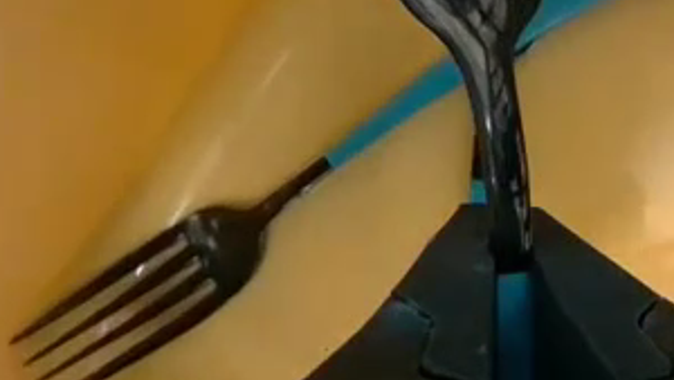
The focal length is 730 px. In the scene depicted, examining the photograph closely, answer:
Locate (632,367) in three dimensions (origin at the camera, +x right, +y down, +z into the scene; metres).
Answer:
(0.025, 0.015, 0.060)

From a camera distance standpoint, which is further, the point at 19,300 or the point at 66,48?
the point at 19,300

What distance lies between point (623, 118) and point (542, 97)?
18mm

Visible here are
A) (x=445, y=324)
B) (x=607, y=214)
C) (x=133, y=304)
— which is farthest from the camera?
(x=133, y=304)

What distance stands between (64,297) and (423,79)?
9.2 centimetres

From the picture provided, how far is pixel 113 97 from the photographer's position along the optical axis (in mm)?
144

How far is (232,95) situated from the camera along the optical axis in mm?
167

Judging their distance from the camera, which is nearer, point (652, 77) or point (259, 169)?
point (652, 77)

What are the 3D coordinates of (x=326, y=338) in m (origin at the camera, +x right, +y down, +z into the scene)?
(-0.002, 0.033, 0.169)

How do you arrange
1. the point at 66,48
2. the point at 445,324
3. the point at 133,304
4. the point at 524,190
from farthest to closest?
the point at 133,304, the point at 66,48, the point at 524,190, the point at 445,324

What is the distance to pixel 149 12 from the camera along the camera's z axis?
0.444ft

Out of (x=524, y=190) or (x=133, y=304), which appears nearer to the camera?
(x=524, y=190)

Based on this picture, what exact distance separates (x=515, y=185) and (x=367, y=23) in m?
0.08

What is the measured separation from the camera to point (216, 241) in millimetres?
171

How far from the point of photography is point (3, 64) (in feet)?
0.39

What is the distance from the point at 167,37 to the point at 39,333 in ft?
0.23

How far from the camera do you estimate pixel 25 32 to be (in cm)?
11.7

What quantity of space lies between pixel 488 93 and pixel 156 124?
0.304ft

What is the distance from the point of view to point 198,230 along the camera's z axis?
17.1cm

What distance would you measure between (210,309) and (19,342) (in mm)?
39

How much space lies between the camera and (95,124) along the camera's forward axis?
0.479 ft

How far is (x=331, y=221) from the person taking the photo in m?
0.17

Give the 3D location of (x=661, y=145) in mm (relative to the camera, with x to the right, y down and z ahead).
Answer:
(68, -9, 146)
